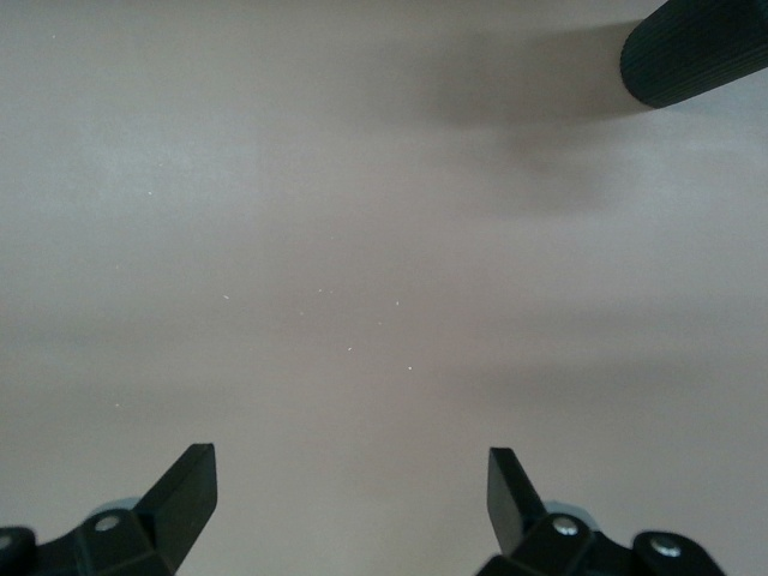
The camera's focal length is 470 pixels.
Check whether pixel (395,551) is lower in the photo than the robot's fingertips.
Yes.
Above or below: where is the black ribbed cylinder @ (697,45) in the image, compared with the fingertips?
Above.
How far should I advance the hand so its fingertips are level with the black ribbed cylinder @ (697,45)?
About 24.3cm.
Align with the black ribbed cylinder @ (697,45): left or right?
Right.
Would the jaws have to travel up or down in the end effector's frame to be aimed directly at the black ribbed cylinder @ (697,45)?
Up.
